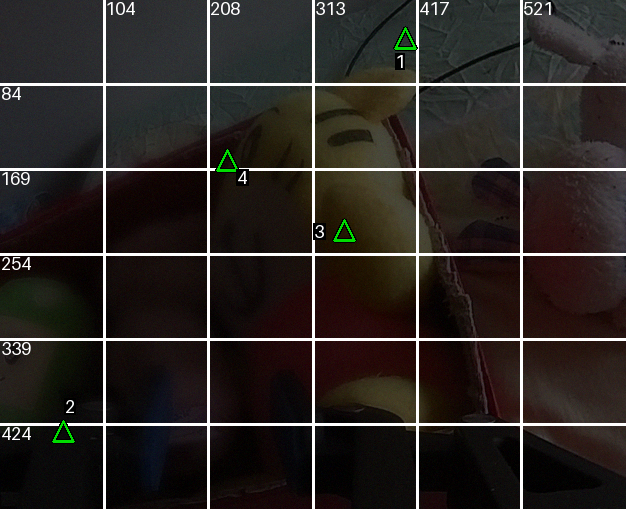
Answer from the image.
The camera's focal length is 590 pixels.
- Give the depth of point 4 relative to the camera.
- approx. 0.29 m
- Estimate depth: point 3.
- approx. 0.18 m
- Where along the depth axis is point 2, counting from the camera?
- approx. 0.08 m
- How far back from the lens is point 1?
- approx. 0.56 m
